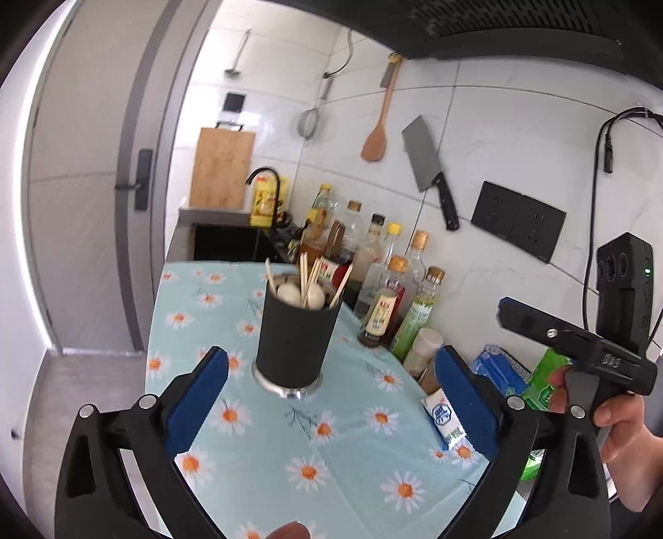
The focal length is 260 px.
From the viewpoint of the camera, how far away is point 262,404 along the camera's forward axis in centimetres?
33.5

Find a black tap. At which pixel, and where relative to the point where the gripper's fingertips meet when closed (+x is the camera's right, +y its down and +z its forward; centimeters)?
(277, 195), offset (-23.4, -37.6, 88.2)

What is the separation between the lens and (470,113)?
39.3cm

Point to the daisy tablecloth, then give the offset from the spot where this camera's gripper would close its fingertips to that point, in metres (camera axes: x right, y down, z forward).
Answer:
(265, 447), offset (-0.088, 0.186, 0.141)

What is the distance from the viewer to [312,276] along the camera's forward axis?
38.4cm

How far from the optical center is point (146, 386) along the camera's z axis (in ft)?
0.92

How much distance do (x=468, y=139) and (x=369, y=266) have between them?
1.205 feet

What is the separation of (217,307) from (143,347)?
1159 millimetres

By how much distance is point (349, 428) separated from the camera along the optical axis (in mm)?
332

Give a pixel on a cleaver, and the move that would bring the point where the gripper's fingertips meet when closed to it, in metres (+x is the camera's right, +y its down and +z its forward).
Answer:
(429, 165), offset (0.207, -0.277, 0.360)

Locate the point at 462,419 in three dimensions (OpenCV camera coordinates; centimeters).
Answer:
(4.9, 5.5, 7.8)

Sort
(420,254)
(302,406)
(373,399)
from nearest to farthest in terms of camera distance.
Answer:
(302,406) < (373,399) < (420,254)

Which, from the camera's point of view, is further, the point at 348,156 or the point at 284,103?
the point at 284,103

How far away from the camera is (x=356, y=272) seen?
63.6 centimetres

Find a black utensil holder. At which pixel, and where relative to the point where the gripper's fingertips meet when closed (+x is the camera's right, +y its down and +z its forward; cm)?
(295, 341), offset (-4.9, 4.9, 19.4)

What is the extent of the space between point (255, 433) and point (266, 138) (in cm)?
111.7

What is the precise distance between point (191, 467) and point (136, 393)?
1.24 meters

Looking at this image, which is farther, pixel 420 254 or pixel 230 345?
pixel 420 254

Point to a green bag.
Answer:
(546, 373)

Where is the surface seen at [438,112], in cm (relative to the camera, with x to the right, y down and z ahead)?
(24.1, -37.9, 46.2)

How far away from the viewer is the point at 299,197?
1115 millimetres

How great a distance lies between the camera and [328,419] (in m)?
0.34
